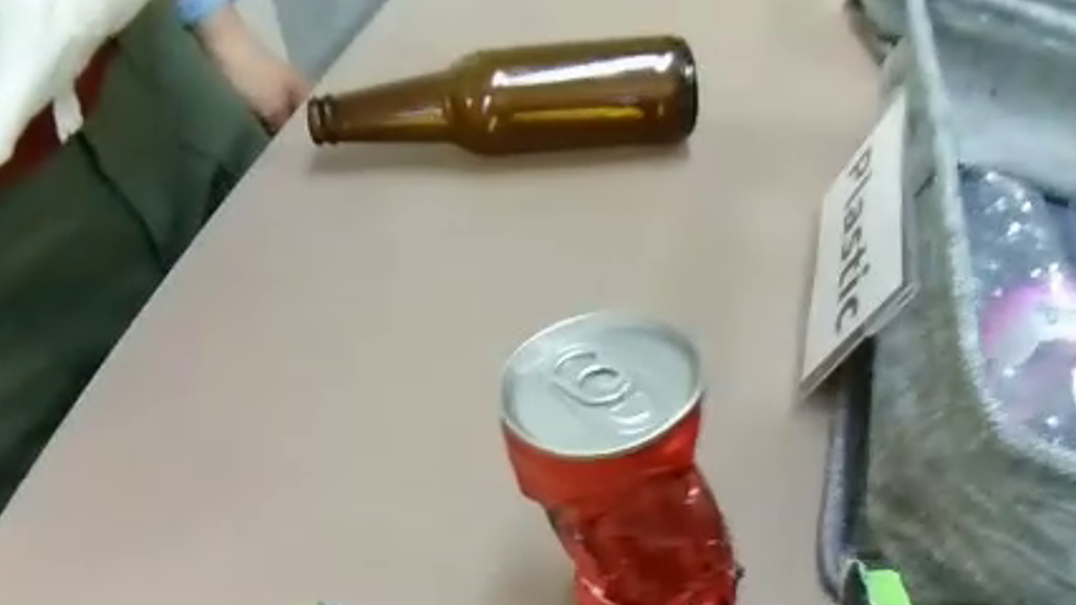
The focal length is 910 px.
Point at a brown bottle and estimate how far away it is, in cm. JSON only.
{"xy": [611, 92], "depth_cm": 42.4}
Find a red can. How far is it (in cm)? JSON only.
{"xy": [598, 389], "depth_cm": 21.8}
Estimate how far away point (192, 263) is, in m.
0.436
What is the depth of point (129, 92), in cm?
42.2
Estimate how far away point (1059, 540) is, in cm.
20.7
